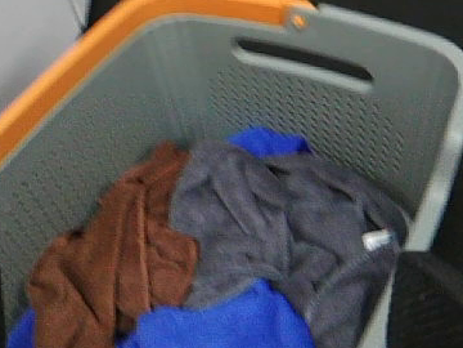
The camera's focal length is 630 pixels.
What advance is still needed to bring the fingertips level with the white tag at <374, 240> (mm)? Leave out the unit.

295

Is the white tag at <374, 240> on the left or right of the gripper as seen in the photo?

right

